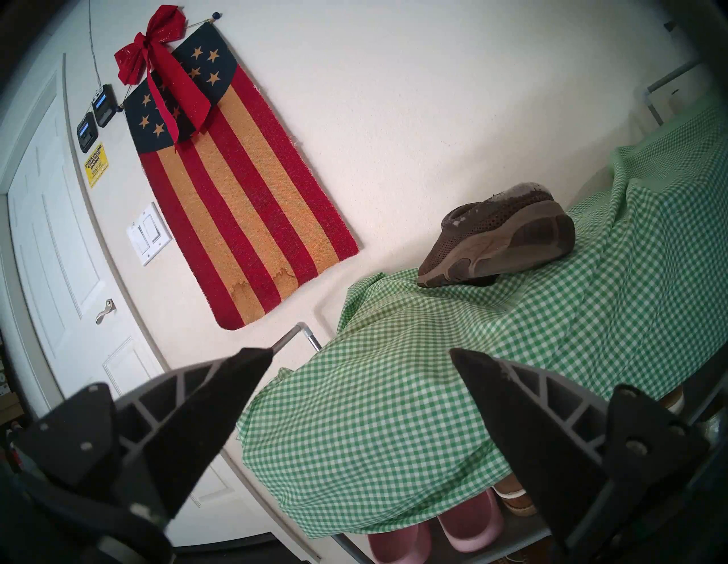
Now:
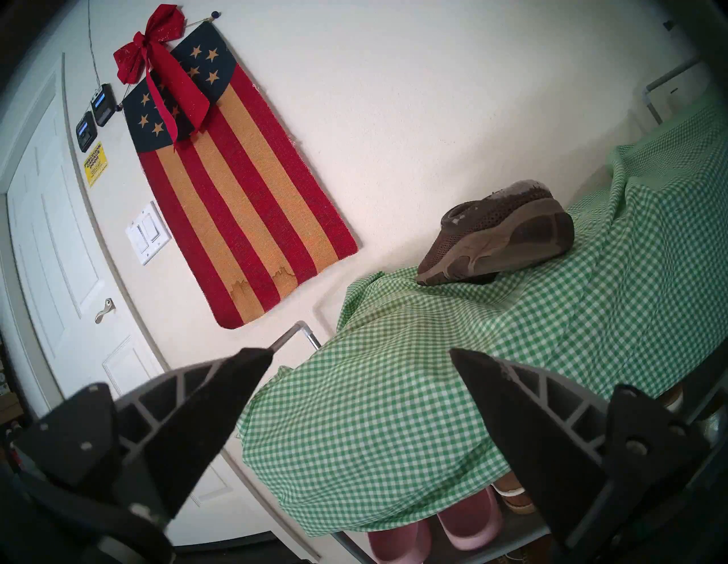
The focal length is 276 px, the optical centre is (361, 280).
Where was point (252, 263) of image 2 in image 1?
[253, 264]
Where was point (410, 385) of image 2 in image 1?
[410, 387]
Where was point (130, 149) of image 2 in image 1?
[131, 149]
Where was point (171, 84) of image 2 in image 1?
[172, 84]
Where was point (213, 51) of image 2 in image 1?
[214, 52]
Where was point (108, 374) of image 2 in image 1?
[108, 374]
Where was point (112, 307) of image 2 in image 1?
[112, 308]
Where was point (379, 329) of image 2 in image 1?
[379, 331]
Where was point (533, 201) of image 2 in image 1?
[534, 204]
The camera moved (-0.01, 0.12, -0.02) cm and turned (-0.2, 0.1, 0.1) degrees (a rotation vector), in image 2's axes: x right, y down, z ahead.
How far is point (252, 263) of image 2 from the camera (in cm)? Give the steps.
In image 1: (253, 264)
Lens distortion: small
With the camera's turn undone = (253, 264) rotated by (0.2, -0.1, -0.1) degrees = (252, 263)
Shift in x = 252 - 252 = 0 px, too small to triangulate
Estimated depth ≈ 57.8 cm
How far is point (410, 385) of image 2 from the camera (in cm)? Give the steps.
In image 1: (410, 387)
Lens distortion: small
With the camera's turn undone = (410, 387) rotated by (0.2, -0.1, -0.1) degrees = (410, 386)
Shift in y = 386 - 385 = 1 px, too small to triangulate
Estimated depth ≈ 19.4 cm
